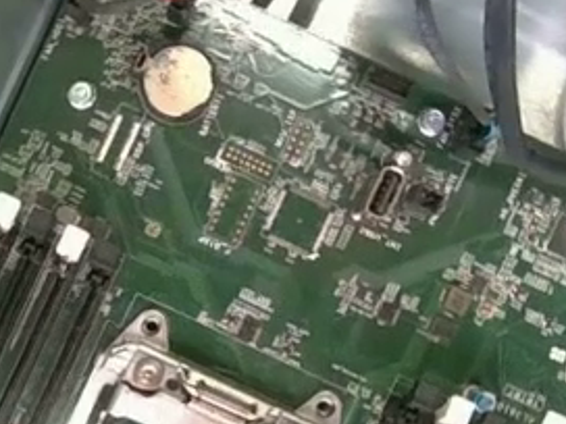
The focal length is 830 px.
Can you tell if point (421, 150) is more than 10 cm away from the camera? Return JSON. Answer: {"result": true}
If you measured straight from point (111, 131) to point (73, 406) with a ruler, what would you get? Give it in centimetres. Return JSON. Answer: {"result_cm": 8.0}
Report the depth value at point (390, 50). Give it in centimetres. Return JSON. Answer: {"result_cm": 26.7}
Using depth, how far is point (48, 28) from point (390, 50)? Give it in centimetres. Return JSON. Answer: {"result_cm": 10.3}
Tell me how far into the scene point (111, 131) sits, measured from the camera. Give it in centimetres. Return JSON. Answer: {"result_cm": 23.7}
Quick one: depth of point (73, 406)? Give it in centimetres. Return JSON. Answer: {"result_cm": 22.8}
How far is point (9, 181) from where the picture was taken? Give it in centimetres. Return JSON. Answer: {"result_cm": 23.2}
